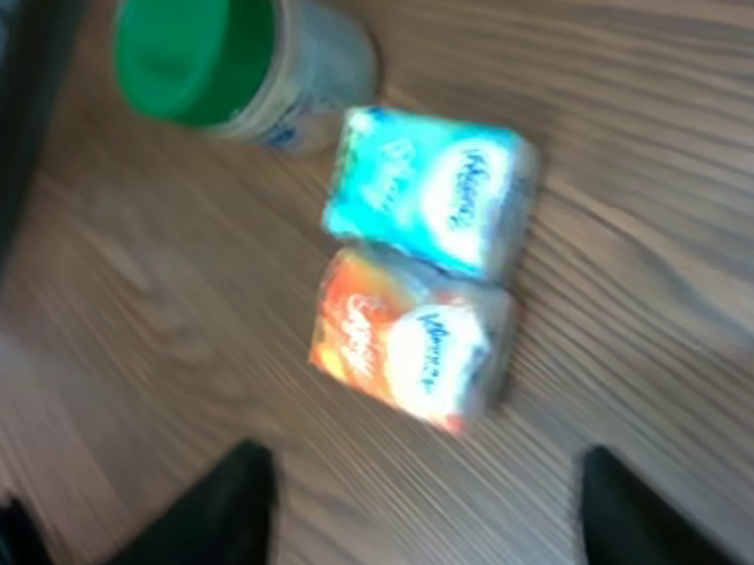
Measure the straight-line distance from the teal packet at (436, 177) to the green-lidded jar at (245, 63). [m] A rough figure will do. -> about 0.08 meters
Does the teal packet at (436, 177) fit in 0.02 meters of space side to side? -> no
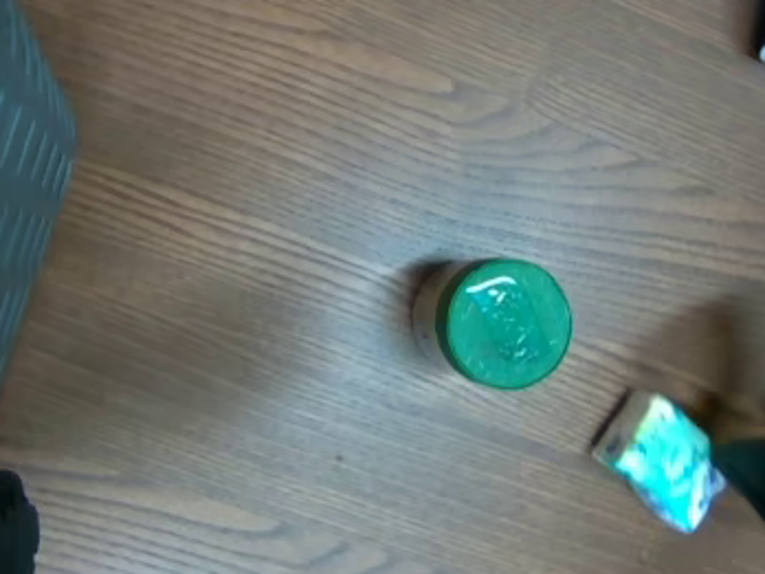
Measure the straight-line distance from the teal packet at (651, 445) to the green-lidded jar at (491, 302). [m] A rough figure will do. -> about 0.15 meters
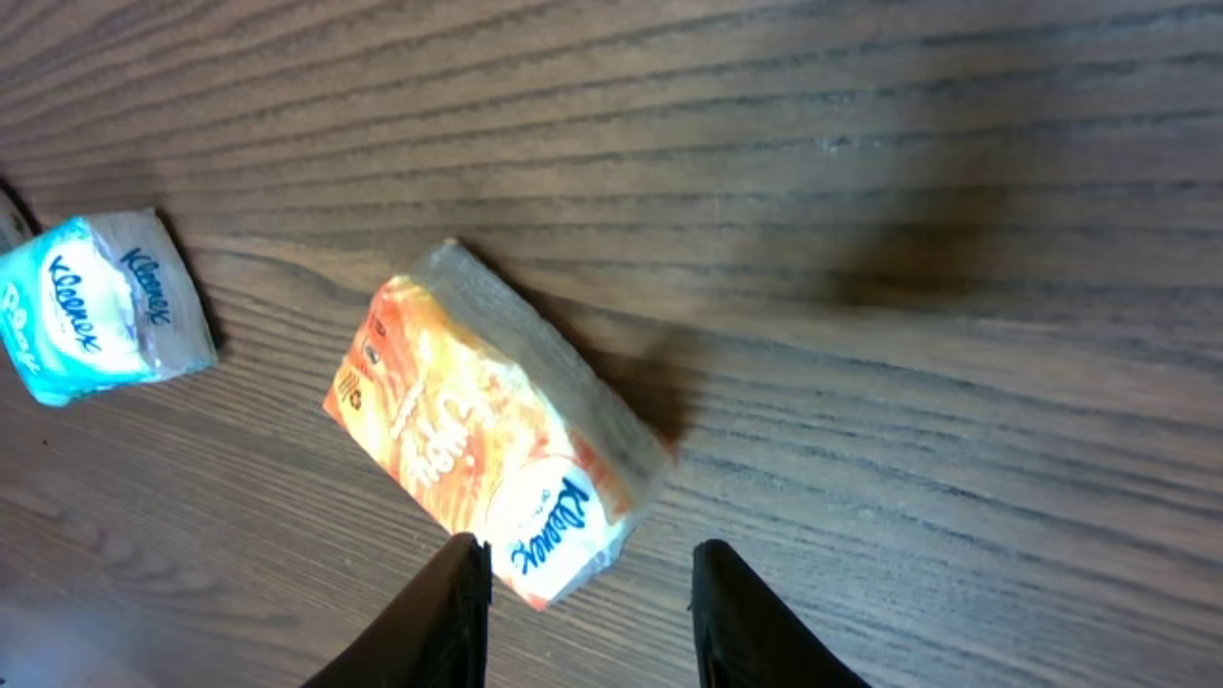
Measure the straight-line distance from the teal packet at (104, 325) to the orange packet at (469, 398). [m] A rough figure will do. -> about 0.13 meters
